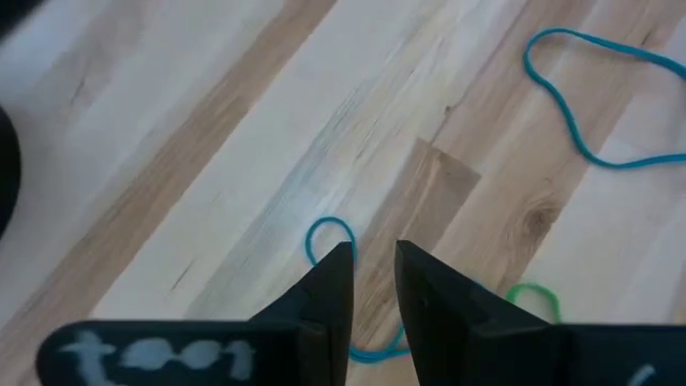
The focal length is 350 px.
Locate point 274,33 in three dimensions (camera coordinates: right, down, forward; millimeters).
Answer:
(-43, -101, 214)

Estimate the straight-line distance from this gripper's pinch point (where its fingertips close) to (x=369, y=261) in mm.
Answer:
75

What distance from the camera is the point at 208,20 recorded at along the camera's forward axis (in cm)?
22.0

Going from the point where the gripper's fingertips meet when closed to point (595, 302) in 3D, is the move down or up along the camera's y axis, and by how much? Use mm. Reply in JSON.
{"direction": "down", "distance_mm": 34}

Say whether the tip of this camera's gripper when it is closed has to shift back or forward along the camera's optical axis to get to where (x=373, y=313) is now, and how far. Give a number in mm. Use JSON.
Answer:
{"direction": "forward", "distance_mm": 68}

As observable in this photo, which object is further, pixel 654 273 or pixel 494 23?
pixel 494 23

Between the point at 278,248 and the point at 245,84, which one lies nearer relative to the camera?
the point at 278,248

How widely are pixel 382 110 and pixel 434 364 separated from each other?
151 millimetres

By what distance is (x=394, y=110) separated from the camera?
7.80 inches

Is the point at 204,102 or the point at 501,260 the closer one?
the point at 501,260

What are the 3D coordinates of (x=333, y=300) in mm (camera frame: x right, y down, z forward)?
(-2, 21, 68)

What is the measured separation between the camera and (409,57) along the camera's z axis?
0.669ft

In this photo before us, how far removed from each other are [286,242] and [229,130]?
0.07 meters

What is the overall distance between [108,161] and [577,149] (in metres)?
0.27

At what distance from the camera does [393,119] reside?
197 millimetres

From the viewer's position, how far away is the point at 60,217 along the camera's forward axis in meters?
0.20

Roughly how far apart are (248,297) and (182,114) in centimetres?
11.6

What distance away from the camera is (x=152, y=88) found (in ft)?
0.70

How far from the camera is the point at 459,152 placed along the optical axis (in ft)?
0.62

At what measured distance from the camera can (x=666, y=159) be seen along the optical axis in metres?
0.18

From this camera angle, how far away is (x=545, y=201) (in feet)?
0.60

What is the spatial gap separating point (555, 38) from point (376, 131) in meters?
0.12

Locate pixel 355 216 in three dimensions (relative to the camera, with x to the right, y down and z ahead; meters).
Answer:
(0.006, 0.011, 0.188)

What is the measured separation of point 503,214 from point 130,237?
20.6cm

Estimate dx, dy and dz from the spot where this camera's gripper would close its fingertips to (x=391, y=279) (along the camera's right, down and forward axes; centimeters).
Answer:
(1.4, 2.4, 7.1)
